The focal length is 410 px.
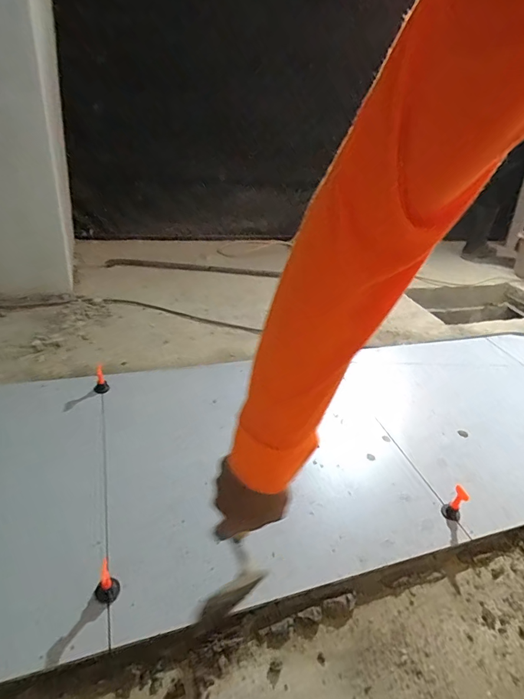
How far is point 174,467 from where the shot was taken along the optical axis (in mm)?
803

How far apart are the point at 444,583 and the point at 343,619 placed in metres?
0.193

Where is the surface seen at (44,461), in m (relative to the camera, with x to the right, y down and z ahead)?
(-0.408, 0.211, 0.778)

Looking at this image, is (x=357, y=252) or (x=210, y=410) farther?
(x=210, y=410)

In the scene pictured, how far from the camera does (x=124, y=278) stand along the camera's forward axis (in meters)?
1.507

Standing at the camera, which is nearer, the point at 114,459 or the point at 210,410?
the point at 114,459

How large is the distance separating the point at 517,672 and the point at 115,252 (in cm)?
168.5

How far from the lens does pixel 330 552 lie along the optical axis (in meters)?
0.683

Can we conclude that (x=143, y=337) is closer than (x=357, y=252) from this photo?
No

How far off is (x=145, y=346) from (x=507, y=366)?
43.49 inches

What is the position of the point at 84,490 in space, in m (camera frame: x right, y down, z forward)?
(-0.316, 0.251, 0.739)

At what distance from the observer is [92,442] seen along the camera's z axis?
83.8 centimetres

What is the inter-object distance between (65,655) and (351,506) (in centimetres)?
48.9

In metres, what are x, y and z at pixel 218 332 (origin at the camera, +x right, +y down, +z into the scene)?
(-0.136, -0.054, 1.282)

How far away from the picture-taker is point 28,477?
743 mm

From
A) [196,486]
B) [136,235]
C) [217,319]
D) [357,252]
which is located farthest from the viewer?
[136,235]

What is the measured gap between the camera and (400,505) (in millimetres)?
781

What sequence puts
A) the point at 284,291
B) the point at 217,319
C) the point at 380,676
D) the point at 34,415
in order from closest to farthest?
1. the point at 284,291
2. the point at 380,676
3. the point at 34,415
4. the point at 217,319

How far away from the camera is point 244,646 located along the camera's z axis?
57.5 cm

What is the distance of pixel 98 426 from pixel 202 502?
30.2 centimetres

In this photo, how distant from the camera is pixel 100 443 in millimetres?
839

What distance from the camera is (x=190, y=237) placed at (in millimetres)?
2018

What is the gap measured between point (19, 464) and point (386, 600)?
67.7 cm
